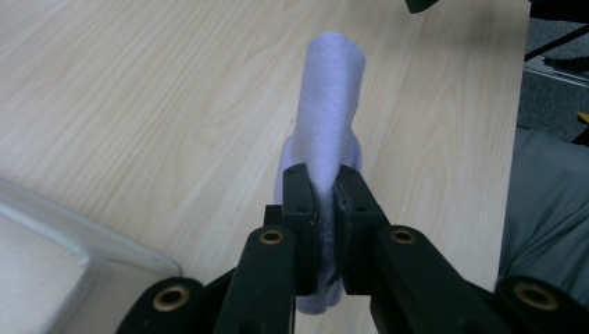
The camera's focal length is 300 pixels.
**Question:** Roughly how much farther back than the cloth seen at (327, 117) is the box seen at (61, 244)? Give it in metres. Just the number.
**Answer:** 0.034

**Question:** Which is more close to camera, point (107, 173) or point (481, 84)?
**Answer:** point (107, 173)

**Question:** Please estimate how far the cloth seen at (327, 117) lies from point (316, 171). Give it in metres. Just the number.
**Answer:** 0.017

